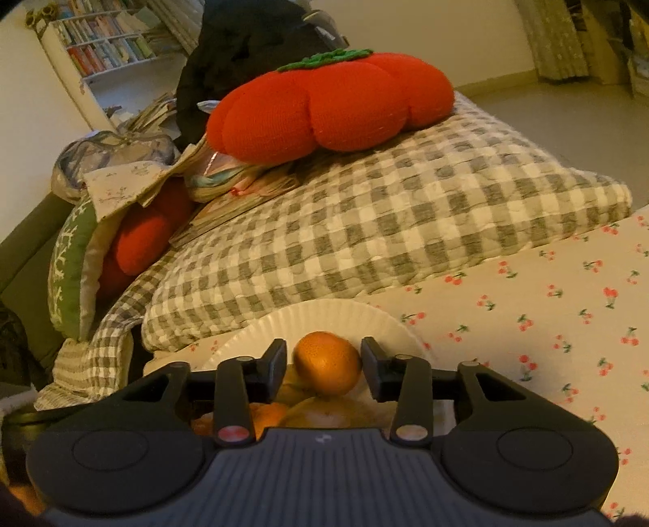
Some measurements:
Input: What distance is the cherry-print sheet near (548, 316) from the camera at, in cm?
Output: roughly 16.0 cm
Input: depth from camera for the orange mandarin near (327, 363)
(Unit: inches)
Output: roughly 5.1 in
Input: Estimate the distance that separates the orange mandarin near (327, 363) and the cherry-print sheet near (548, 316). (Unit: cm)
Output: roughly 15.3 cm
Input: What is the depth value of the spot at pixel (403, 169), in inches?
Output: roughly 10.2 in
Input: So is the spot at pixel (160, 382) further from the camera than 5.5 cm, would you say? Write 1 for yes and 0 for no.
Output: 1
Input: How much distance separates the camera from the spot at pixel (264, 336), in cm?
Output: roughly 23.5 cm
